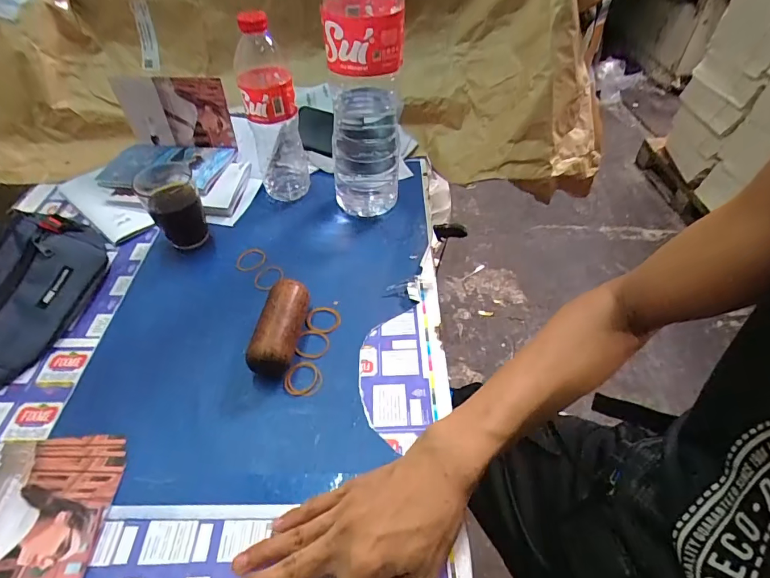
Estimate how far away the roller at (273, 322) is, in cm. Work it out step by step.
Edges: (298, 281), (261, 376)
Actual size ~ 10.2 cm
Apparent size = sqrt((298 - 261)**2 + (376 - 281)**2) = 102 px
Focal length ~ 430 px
Distance from the camera = focal length * actual size / apparent size = 430 * 10.2 / 102 = 43.0 cm
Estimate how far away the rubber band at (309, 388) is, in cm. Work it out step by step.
Edges: (283, 380), (322, 379)
Actual size ~ 3.8 cm
Apparent size = sqrt((322 - 283)**2 + (380 - 379)**2) = 39 px
Distance from the camera = focal length * actual size / apparent size = 430 * 3.8 / 39 = 41.9 cm
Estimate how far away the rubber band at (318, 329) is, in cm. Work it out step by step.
Edges: (305, 321), (341, 321)
Actual size ~ 3.9 cm
Apparent size = 341 - 305 = 36 px
Distance from the camera = focal length * actual size / apparent size = 430 * 3.9 / 36 = 46.6 cm
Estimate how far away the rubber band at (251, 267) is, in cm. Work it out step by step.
Edges: (236, 260), (266, 260)
Actual size ~ 3.7 cm
Apparent size = 266 - 236 = 30 px
Distance from the camera = focal length * actual size / apparent size = 430 * 3.7 / 30 = 53.0 cm
